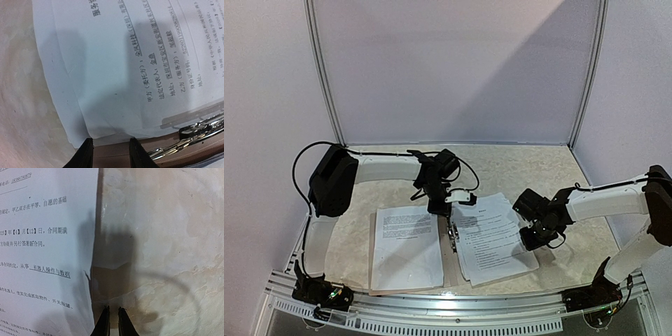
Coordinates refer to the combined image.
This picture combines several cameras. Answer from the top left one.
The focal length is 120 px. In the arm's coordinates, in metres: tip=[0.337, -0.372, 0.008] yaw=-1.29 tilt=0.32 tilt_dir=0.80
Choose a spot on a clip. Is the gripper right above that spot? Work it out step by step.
Clip: at (196, 134)
Spot straight below the gripper: (112, 140)
Gap right in the image ≈ 0.078 m
Gap up in the image ≈ 0.007 m
Image right, in the arm's axes = (cos(yaw), sin(yaw)) = (cos(-1.29), sin(-1.29)) = (0.277, -0.961)
Image up, in the arm's axes = (-sin(yaw), cos(yaw)) = (0.961, 0.277)
Move = gap right × image right + gap up × image up = 0.078 × (0.277, -0.961) + 0.007 × (0.961, 0.277) = (0.028, -0.073) m
Target = tip + move = (0.337, -0.372) + (0.028, -0.073) = (0.365, -0.445) m
Length of the move = √(0.028² + (-0.073)²) = 0.078 m
Lined up (within 0.02 m)? 0.078 ≥ 0.02, so no
